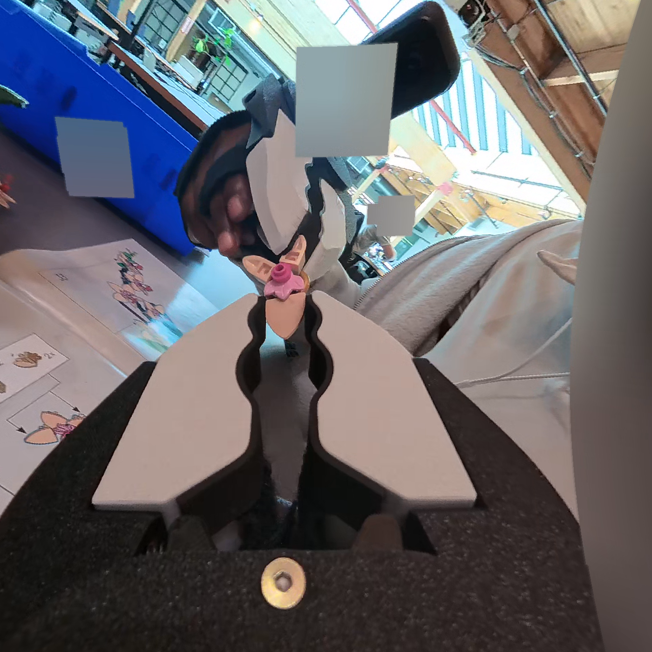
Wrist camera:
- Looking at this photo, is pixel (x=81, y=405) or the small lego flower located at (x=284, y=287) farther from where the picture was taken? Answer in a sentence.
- Between pixel (x=81, y=405) and the small lego flower located at (x=284, y=287), the object deeper in the scene is pixel (x=81, y=405).
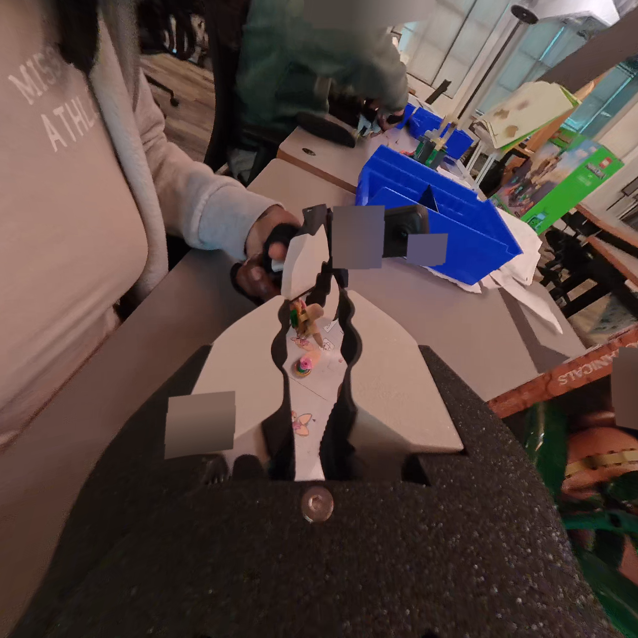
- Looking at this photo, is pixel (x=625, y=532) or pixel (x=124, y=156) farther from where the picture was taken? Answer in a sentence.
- Between pixel (x=625, y=532) and pixel (x=124, y=156), the object deeper in the scene is pixel (x=124, y=156).
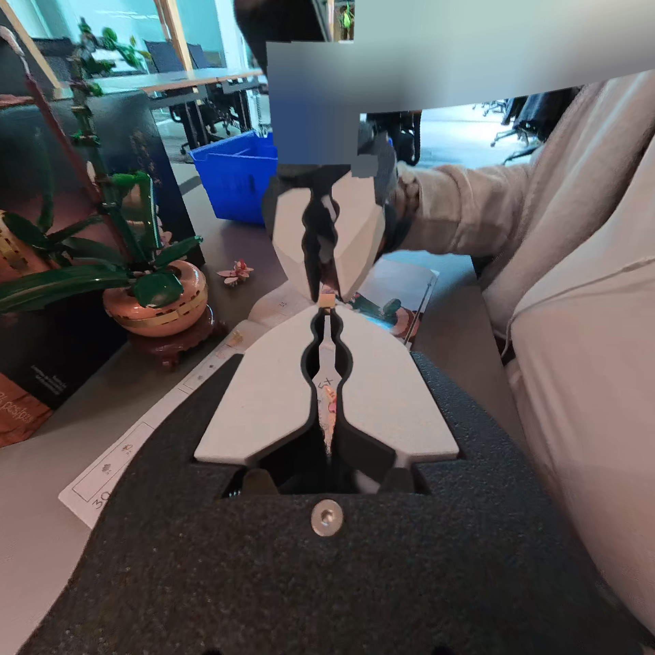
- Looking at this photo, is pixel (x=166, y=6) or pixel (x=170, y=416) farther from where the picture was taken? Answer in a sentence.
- Between pixel (x=166, y=6) and pixel (x=170, y=416), the object deeper in the scene is pixel (x=166, y=6).
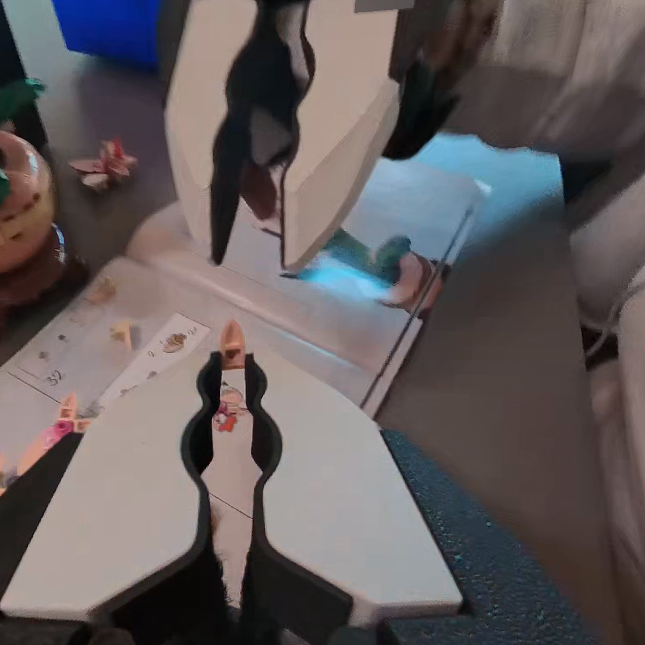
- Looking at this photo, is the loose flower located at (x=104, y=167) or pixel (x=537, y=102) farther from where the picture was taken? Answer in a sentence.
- Between the loose flower located at (x=104, y=167) and pixel (x=537, y=102), the object deeper in the scene is the loose flower located at (x=104, y=167).
